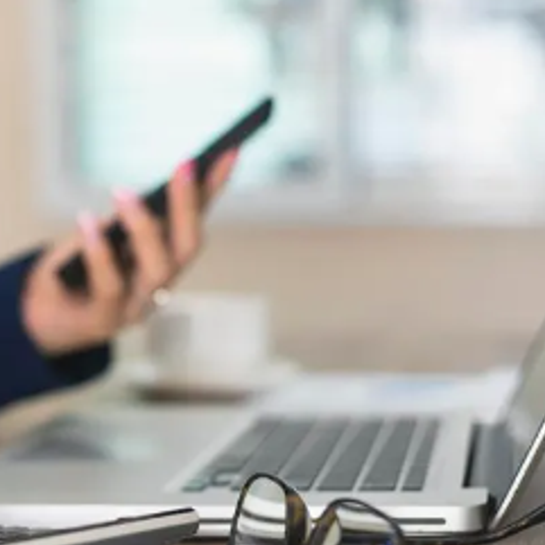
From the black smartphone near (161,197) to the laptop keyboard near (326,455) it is 25 cm.
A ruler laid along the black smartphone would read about 16 cm.
